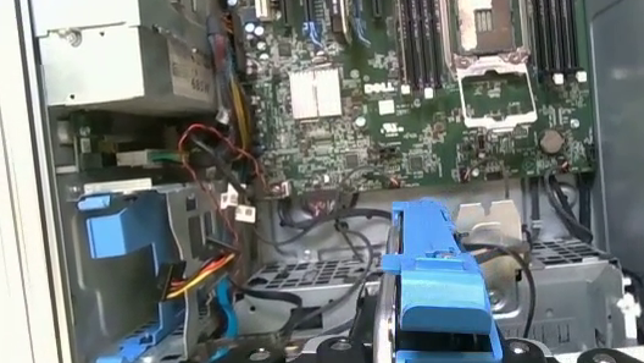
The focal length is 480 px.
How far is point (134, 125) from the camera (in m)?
0.371
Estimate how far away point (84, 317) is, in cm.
32.1
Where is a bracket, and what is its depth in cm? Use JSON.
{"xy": [437, 322], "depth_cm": 9.5}
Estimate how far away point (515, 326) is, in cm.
36.2
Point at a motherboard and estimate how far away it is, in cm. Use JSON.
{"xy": [406, 27], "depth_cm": 43.1}
